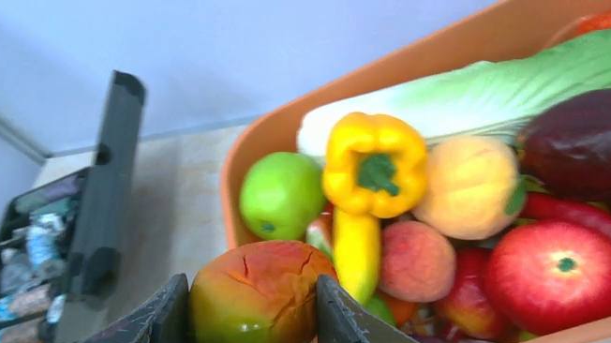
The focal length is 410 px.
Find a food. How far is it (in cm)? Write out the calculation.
Position in the image: (469, 206)
Endpoints: (457, 238), (488, 138)
Span in the image = √((488 - 457)² + (238 - 138)²) = 105 px
Actual span ≈ 7.5 cm
Distance = focal length × actual span / span in the image = 410 × 7.5 / 105 = 29.3 cm
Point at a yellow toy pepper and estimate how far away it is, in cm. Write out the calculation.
Position in the image: (375, 169)
Endpoints: (371, 296), (376, 115)
Span in the image = √((376 - 371)² + (296 - 115)²) = 181 px
Actual span ≈ 12.6 cm
Distance = focal length × actual span / span in the image = 410 × 12.6 / 181 = 28.5 cm
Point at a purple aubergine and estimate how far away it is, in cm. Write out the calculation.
Position in the image: (589, 142)
Endpoints: (590, 91), (590, 201)
Span in the image = 201 - 91 = 110 px
Actual span ≈ 7.1 cm
Distance = focal length × actual span / span in the image = 410 × 7.1 / 110 = 26.5 cm
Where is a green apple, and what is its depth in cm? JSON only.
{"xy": [281, 201], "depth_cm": 34.1}
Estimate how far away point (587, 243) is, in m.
0.237
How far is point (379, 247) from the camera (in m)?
0.298
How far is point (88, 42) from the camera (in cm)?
62.3
